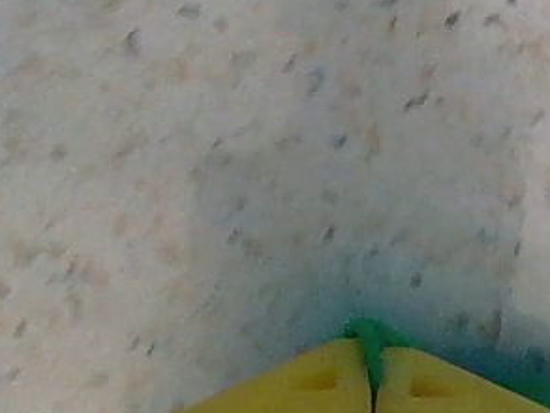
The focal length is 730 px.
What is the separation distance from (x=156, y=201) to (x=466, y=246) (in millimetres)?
50

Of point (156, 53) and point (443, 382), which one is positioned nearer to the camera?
point (443, 382)

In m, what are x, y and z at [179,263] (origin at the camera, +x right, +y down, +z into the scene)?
(-0.015, 0.009, 0.123)

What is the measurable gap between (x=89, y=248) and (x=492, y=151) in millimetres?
67

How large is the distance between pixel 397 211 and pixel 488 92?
0.024 m

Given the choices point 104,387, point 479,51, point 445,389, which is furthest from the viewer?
point 104,387

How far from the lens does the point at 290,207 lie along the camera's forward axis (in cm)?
11.9

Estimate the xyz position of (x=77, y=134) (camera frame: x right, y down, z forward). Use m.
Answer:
(-0.031, -0.012, 0.120)

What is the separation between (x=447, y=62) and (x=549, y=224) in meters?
0.031

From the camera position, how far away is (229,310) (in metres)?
0.124

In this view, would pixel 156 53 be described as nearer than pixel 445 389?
No

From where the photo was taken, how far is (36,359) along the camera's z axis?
0.130m

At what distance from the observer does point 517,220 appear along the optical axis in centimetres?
11.5

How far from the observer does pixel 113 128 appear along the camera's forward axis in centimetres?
11.9

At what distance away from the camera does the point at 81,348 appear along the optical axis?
0.128 meters

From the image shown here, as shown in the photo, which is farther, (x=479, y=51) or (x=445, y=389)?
(x=479, y=51)

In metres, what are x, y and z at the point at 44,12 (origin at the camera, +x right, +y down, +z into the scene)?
(-0.036, -0.030, 0.115)

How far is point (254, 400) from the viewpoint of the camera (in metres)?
0.079

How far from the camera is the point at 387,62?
0.365 feet

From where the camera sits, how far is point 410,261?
11.9cm

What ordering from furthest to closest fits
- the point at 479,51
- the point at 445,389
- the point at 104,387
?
the point at 104,387
the point at 479,51
the point at 445,389

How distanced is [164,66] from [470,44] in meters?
0.048
